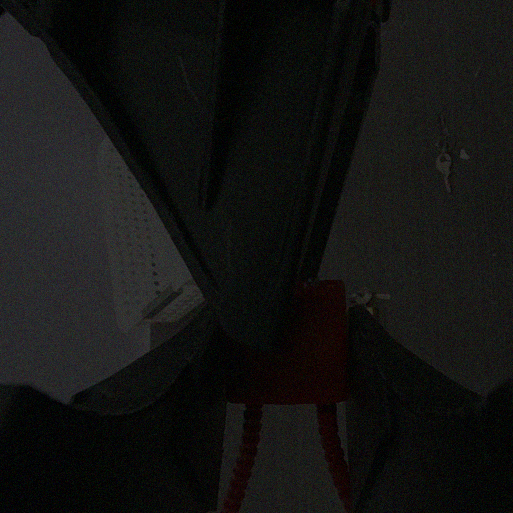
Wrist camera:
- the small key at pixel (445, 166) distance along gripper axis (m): 0.213
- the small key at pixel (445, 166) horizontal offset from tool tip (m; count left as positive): -0.127
